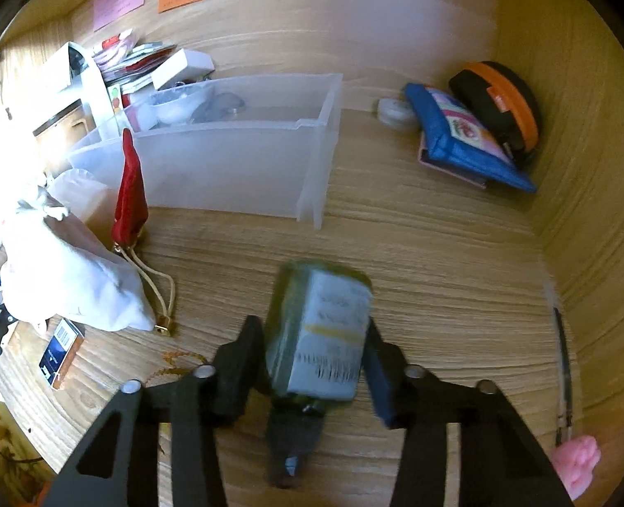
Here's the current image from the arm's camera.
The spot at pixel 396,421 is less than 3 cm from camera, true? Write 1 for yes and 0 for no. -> 0
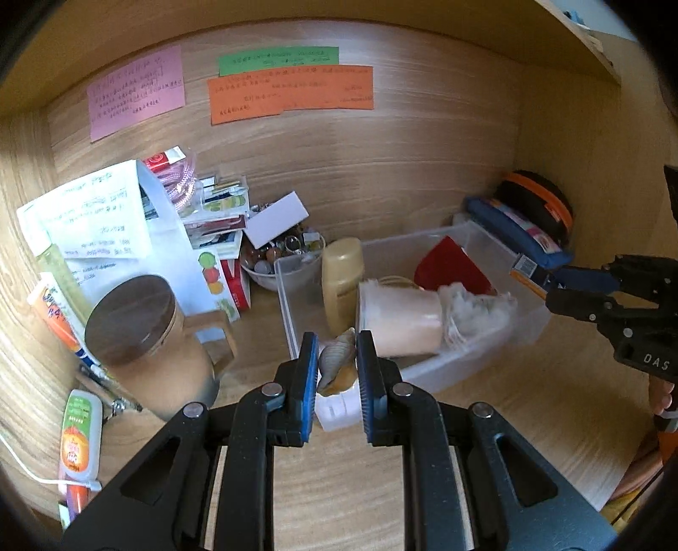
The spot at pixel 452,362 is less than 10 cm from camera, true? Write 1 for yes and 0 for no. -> 0
